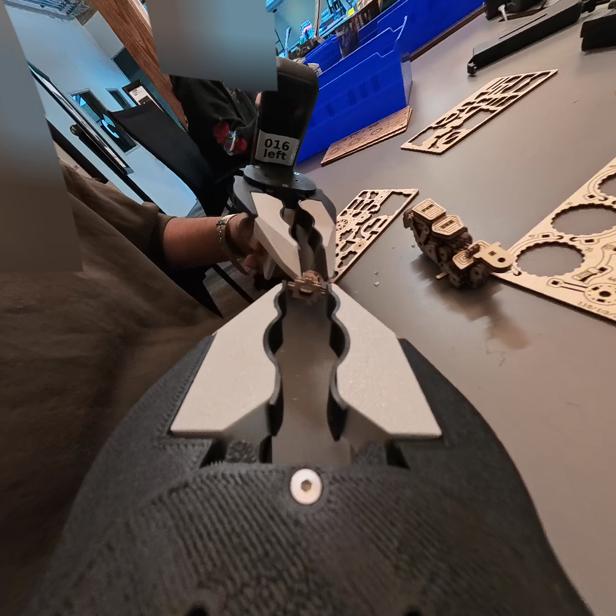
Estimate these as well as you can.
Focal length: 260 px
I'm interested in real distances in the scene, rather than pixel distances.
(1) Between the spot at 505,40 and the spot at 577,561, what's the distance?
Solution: 63.6 centimetres.
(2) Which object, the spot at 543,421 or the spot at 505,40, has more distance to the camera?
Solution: The spot at 505,40.
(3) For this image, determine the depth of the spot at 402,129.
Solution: 43.3 centimetres.
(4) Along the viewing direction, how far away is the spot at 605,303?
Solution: 14.3 centimetres.
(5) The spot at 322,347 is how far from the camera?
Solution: 22.8 centimetres.
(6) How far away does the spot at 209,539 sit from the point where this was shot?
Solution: 4.3 centimetres.
